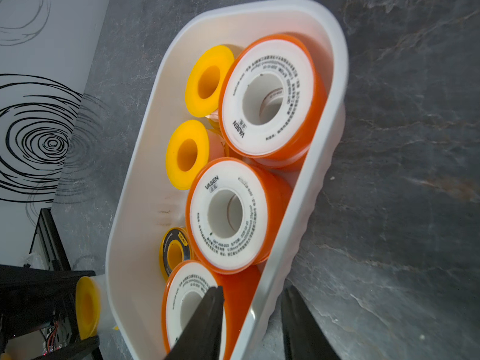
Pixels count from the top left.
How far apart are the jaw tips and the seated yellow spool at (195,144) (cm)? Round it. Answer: It measures 13 cm.
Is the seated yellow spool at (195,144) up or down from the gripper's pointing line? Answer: Go up.
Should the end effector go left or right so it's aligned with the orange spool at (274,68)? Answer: Right, I think.
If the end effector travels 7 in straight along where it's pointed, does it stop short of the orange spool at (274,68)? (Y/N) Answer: N
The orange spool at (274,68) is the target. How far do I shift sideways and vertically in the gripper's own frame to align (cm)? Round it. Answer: Go 1 cm right and 9 cm up.
